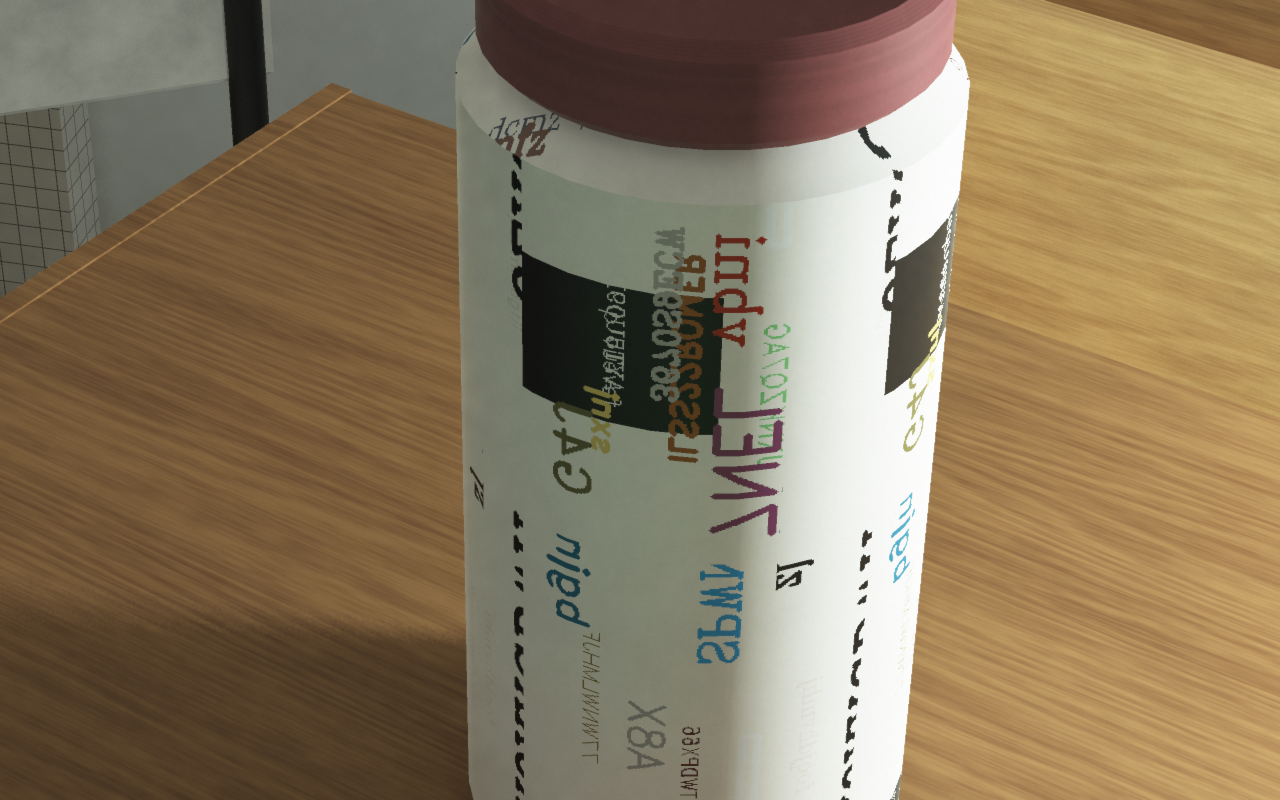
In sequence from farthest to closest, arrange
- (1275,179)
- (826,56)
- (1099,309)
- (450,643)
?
(1099,309), (1275,179), (450,643), (826,56)

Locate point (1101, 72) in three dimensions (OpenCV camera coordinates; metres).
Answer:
(0.119, -0.085, 0.734)

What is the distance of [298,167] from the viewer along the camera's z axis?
60.0cm

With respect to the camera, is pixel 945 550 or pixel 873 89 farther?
pixel 945 550

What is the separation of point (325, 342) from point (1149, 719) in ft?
0.583

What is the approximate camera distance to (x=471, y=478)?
397mm

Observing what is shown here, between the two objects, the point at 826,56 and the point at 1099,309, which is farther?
the point at 1099,309

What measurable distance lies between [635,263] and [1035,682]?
15.0 centimetres

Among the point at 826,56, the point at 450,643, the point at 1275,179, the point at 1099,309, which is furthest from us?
the point at 1099,309

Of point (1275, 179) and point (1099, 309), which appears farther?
point (1099, 309)

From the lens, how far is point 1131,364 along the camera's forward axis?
77.4 centimetres

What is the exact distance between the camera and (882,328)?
36.5 cm

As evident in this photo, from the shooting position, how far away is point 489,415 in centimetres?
38.3

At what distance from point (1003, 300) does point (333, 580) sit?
342 mm

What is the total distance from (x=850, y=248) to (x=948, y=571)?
150mm

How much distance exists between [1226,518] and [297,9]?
1.773 m

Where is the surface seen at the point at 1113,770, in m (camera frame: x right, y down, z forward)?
(0.075, 0.059, 0.453)

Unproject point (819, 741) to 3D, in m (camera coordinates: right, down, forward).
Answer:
(0.025, 0.048, 0.402)

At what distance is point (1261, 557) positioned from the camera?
0.498 metres

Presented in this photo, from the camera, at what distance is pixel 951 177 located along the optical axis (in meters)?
0.366

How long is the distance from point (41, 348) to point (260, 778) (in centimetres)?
13.1

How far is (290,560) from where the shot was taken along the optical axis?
49.2 cm

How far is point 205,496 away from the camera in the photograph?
507 mm
